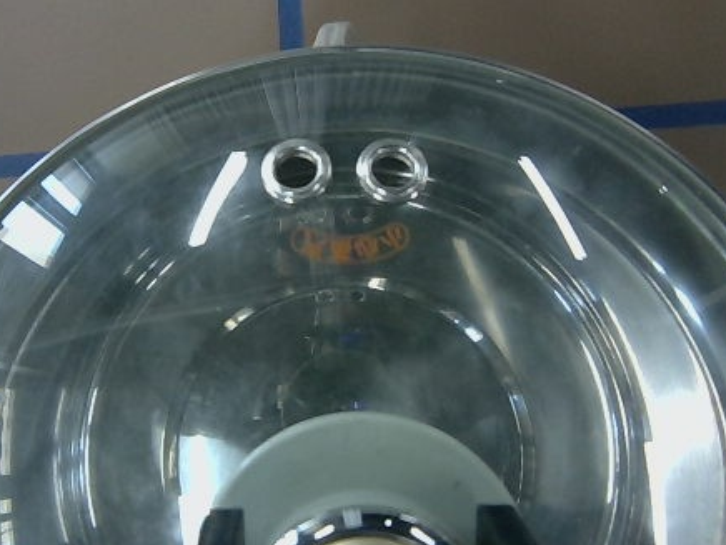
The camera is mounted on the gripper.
| point column 198, row 240 z-depth | 20.8 centimetres. |
| sensor-to-point column 243, row 44 distance | 32.2 centimetres. |
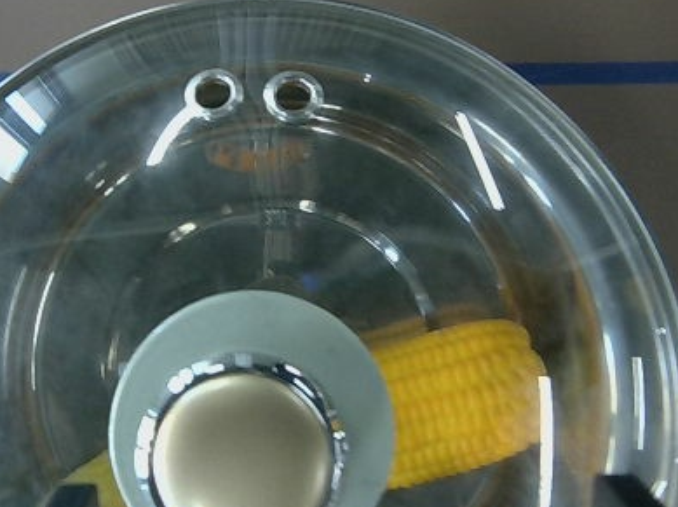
| point column 558, row 382 z-depth | 26.4 centimetres. |
| sensor-to-point column 129, row 425 distance | 18.3 centimetres. |
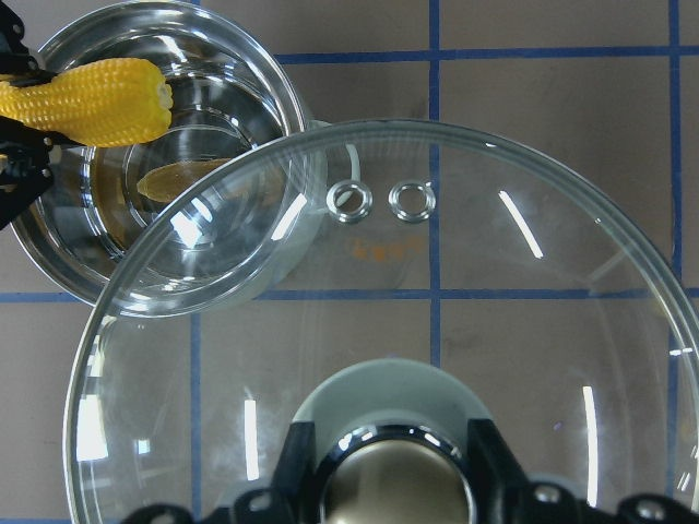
| point column 411, row 322 z-depth | 48.6 centimetres. |
| sensor-to-point column 546, row 329 distance | 47.7 centimetres. |
